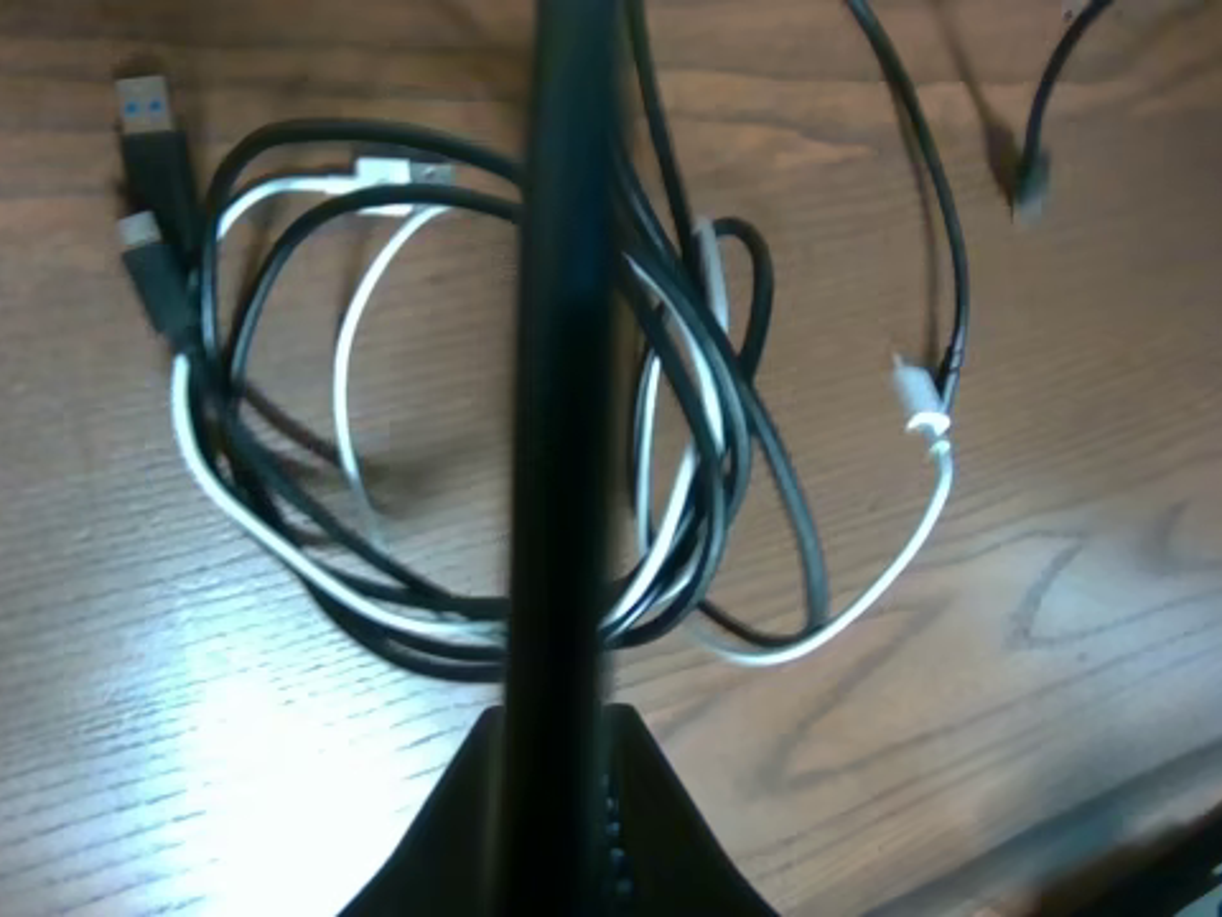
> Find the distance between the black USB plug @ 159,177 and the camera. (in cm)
about 20.0 cm
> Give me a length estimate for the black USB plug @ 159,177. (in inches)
about 1.6 in
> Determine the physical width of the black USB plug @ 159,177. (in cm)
about 1.5 cm
